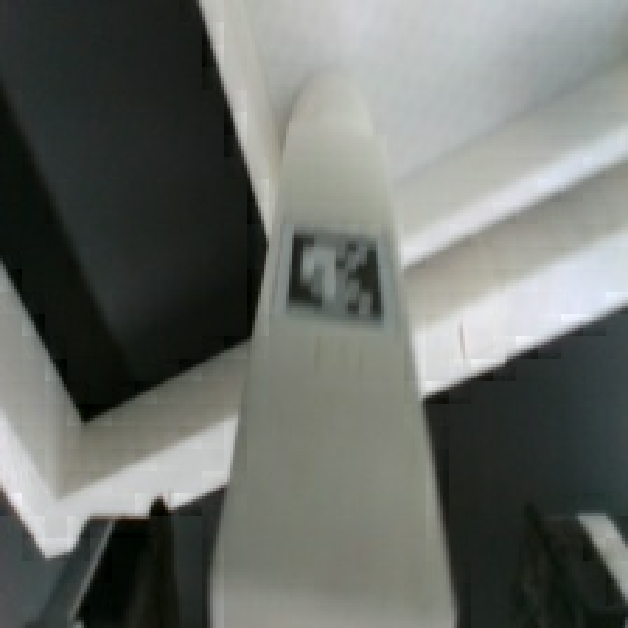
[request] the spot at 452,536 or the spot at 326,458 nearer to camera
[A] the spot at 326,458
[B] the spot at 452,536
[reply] A
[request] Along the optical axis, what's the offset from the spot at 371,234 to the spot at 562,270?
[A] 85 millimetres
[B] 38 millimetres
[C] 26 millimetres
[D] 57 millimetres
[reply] D
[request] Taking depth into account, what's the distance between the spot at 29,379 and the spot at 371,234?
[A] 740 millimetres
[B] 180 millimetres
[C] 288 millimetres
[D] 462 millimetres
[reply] B
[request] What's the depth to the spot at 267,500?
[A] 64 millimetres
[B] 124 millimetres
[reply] A
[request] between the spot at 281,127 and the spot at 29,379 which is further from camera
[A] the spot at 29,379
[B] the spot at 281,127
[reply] A
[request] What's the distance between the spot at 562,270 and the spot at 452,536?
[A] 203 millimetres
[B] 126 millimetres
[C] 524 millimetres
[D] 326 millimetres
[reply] B
